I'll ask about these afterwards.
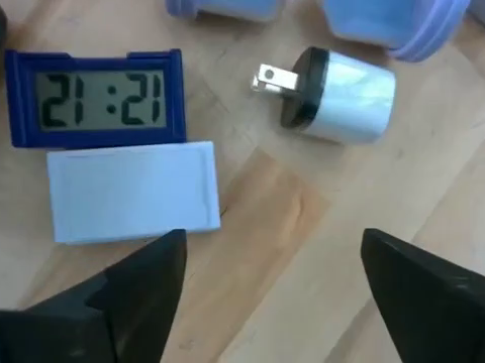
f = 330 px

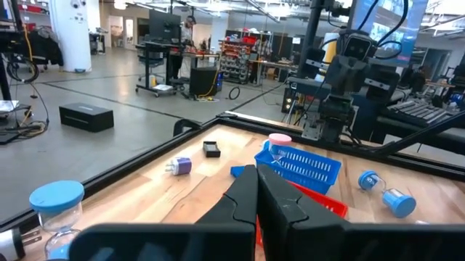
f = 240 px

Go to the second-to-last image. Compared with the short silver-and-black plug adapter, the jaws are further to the left in the image.
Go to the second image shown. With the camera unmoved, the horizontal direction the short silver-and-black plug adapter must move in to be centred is right.
